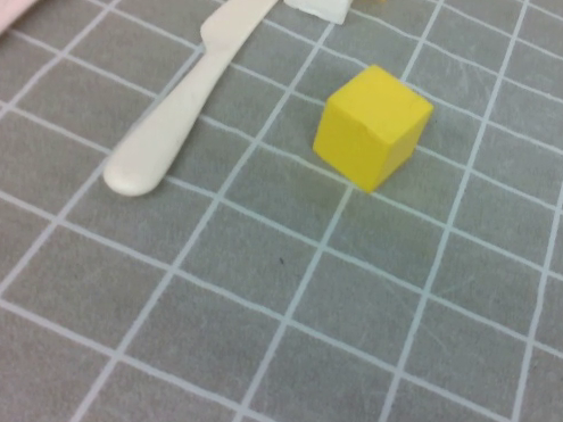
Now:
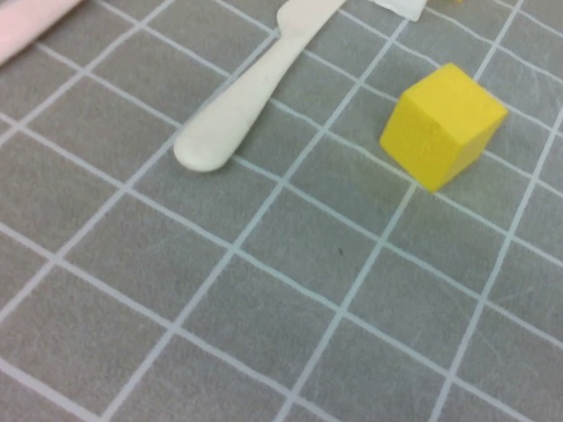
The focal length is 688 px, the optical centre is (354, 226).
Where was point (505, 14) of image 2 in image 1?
[430, 9]
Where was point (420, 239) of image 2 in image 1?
[360, 240]
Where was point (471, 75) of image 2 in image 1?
[398, 74]
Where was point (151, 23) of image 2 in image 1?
[73, 51]
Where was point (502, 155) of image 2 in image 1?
[435, 149]
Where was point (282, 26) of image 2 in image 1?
[206, 42]
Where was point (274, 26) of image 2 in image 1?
[199, 42]
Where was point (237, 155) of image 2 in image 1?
[169, 175]
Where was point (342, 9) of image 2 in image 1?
[267, 19]
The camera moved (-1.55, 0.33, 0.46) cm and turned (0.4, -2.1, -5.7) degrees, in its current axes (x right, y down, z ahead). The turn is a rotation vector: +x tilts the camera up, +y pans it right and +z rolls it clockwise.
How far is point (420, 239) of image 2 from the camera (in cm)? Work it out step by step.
Same point in image 1: (360, 240)
Lens distortion: small
Without the rotation = (360, 240) rotated by (-0.4, 2.1, 5.7) degrees = (384, 247)
Disparity in x = 384 - 420 = -36 px
Pixels from centre = 384 - 354 = 30 px
Depth = (focal length * move right - pixels from centre * move ahead) / disparity = (688 * (-1.55) - 30 * 0.46) / (-36) = (-1066.4 - 13.8) / (-36) = -1080.2 / (-36) = 30.0 cm
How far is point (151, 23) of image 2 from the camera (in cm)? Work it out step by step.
Same point in image 1: (73, 51)
Lens distortion: small
Without the rotation = (73, 51) rotated by (-0.4, 2.1, 5.7) degrees = (121, 33)
Disparity in x = 121 - 151 = -30 px
Pixels from centre = 121 - 354 = -233 px
Depth = (focal length * move right - pixels from centre * move ahead) / disparity = (688 * (-1.55) - (-233) * 0.46) / (-30) = (-1066.4 - (-107.18)) / (-30) = -959.22 / (-30) = 32.0 cm
